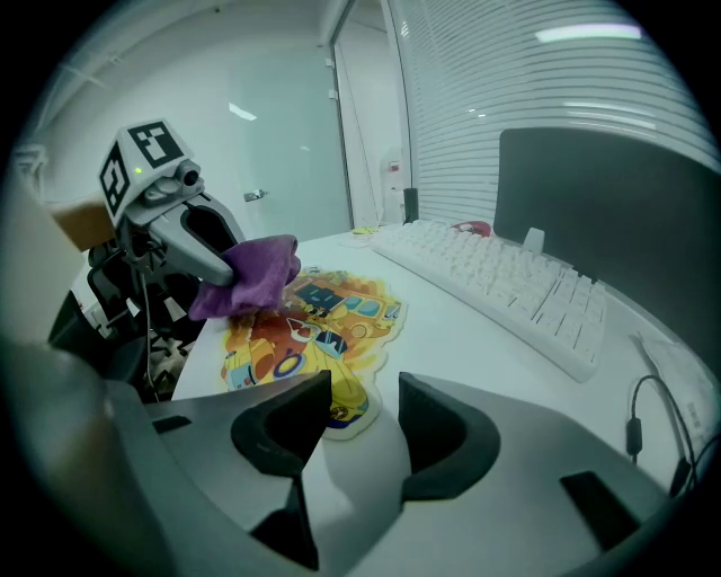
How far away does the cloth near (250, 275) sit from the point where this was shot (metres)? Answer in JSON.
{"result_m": 0.145}
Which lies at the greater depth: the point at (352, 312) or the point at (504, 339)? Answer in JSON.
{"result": "point at (352, 312)"}
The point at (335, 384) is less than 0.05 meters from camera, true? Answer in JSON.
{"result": false}
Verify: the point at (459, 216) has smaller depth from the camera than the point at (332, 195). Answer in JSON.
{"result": true}
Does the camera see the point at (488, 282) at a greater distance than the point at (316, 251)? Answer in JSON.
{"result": false}
